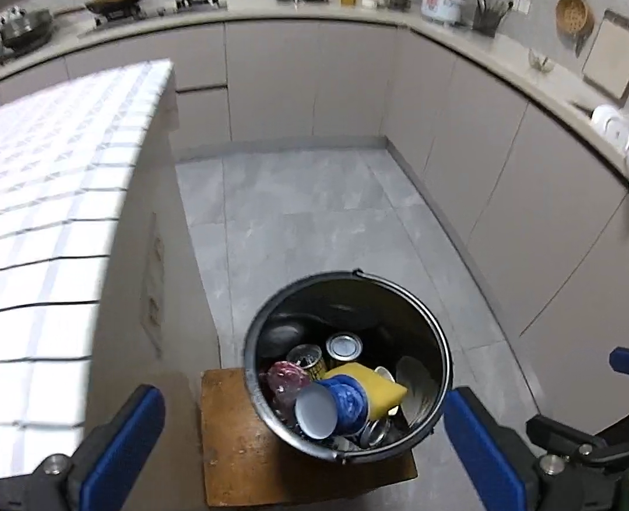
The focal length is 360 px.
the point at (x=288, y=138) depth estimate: 74.2 inches
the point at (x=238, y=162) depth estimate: 72.9 inches
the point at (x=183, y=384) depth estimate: 19.9 inches
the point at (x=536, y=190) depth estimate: 37.6 inches
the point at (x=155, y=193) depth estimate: 19.1 inches
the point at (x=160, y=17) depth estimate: 50.6 inches
